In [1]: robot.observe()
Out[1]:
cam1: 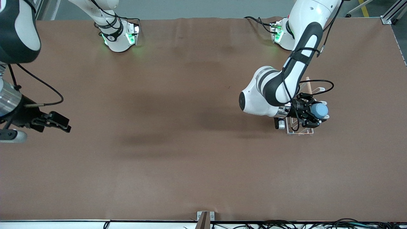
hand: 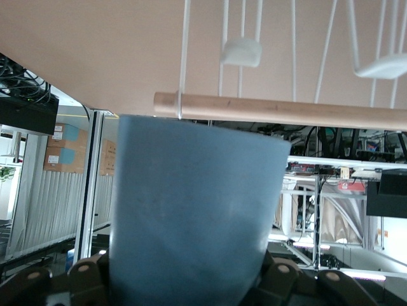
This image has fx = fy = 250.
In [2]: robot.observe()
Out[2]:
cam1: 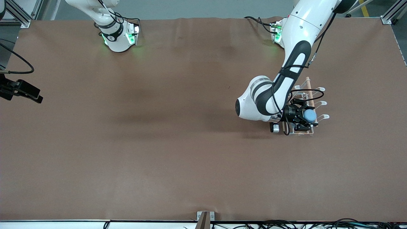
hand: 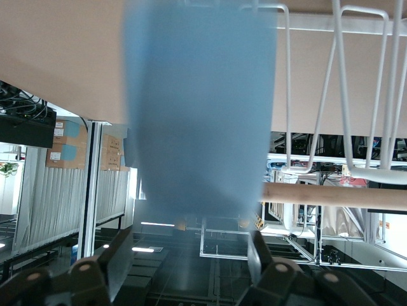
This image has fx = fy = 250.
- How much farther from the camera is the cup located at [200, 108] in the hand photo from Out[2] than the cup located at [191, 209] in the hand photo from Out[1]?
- 4.1 cm
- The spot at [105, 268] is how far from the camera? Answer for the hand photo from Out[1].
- About 11.5 cm
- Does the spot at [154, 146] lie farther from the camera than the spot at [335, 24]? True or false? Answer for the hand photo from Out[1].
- False
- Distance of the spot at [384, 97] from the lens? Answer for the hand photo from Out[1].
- About 56.7 cm
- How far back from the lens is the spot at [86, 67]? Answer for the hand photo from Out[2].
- About 40.2 cm
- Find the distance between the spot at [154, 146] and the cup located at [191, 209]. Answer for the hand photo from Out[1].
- About 2.7 cm
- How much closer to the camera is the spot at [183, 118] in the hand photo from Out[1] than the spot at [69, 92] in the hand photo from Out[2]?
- 37.3 cm
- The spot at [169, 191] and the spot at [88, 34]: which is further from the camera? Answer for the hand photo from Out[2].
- The spot at [88, 34]
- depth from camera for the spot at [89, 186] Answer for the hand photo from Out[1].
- About 84.3 cm
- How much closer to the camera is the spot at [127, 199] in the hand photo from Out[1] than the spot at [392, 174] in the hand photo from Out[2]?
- 2.3 cm
